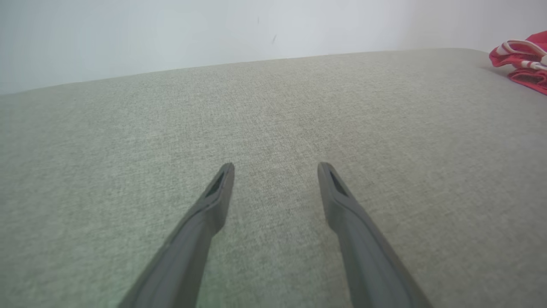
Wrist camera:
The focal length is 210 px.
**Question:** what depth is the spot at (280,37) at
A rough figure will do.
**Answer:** 17 in

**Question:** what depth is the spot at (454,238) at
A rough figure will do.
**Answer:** 4 in

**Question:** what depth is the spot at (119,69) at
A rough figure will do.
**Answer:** 14 in

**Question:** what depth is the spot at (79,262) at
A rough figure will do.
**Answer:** 3 in

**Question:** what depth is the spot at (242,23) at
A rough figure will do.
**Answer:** 16 in

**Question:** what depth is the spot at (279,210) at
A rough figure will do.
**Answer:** 4 in

